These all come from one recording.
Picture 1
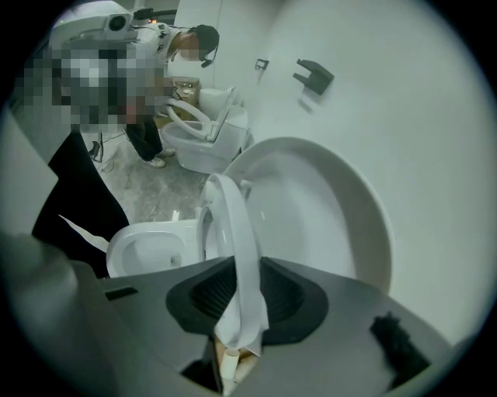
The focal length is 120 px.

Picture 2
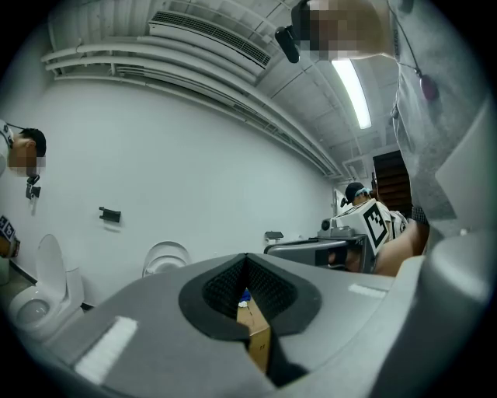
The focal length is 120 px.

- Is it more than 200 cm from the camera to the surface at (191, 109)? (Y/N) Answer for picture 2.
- N.
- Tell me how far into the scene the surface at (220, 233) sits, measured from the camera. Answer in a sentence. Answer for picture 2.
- I'd say 112.0 cm.
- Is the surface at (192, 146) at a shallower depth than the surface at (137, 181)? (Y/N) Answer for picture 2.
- N.
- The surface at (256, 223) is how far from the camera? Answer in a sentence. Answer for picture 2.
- It's 136.9 cm away.
